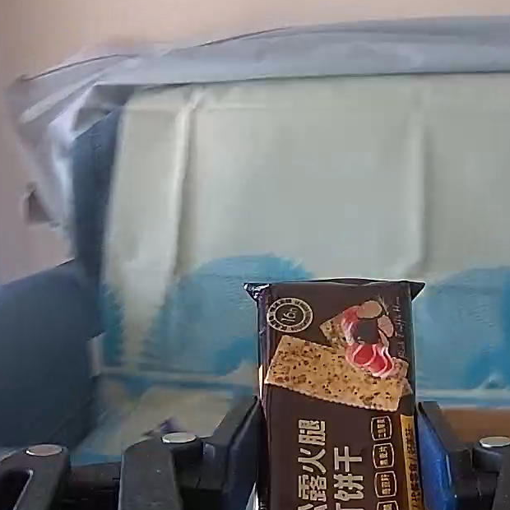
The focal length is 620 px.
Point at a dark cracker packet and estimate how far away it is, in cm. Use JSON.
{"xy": [337, 503], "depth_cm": 11.0}
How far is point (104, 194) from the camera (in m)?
0.792
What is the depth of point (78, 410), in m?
0.685
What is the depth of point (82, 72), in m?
0.853
